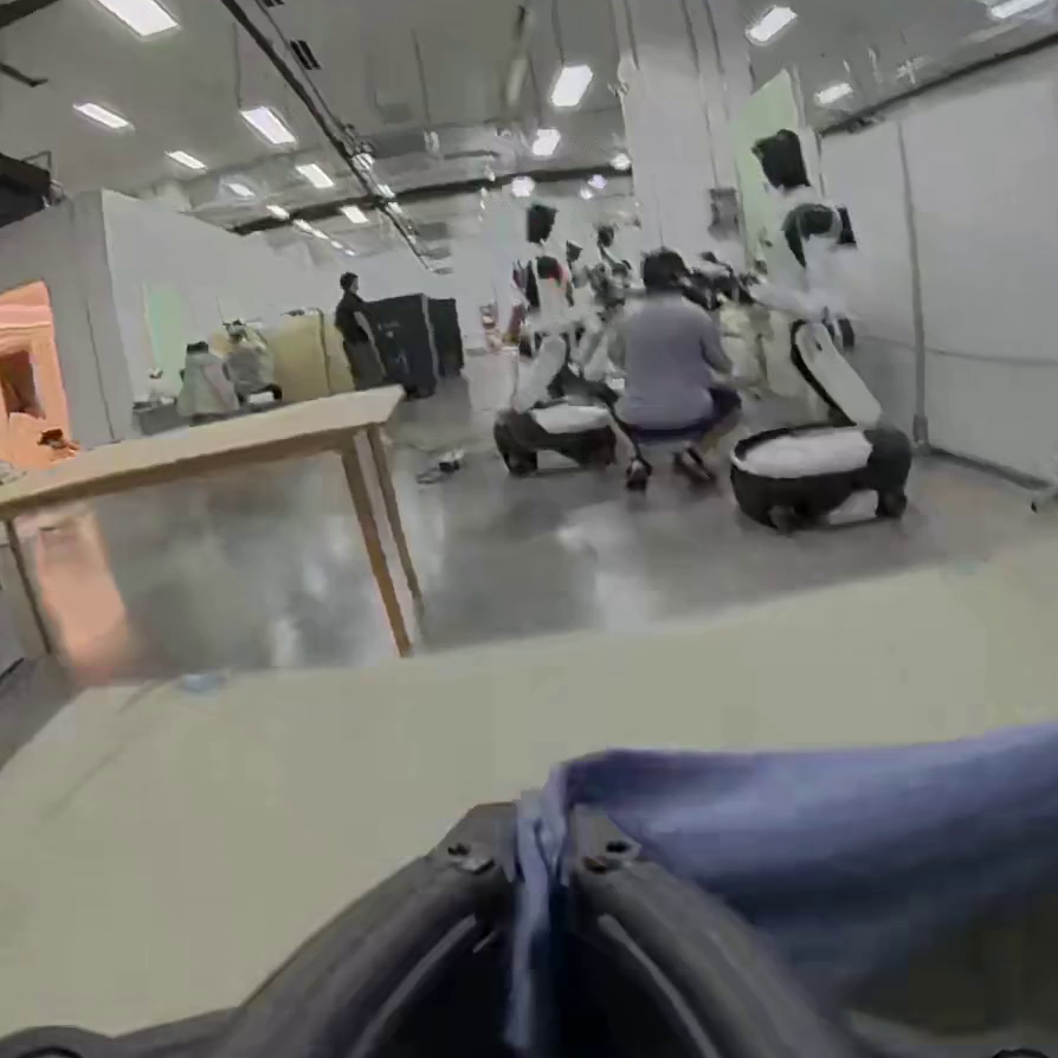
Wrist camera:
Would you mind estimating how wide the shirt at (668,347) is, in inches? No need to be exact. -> About 20 in.
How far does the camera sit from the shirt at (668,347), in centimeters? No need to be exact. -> Approximately 293 cm.
